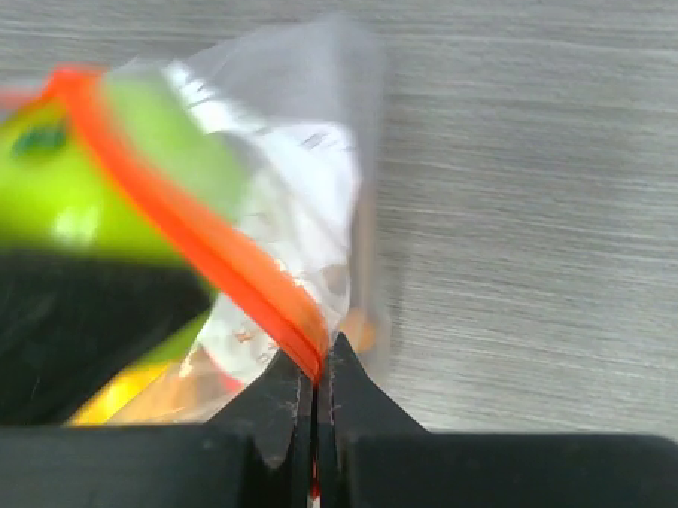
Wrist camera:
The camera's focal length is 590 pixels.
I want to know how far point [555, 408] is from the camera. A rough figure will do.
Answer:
31 cm
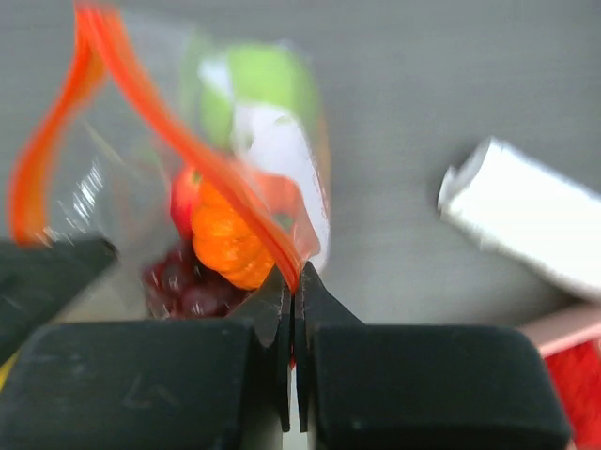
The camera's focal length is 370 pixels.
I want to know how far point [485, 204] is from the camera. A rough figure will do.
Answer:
33 cm
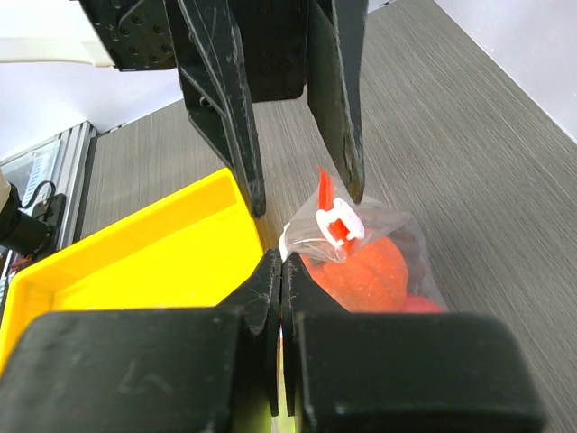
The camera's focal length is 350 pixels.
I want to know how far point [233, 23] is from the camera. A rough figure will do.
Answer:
12 cm
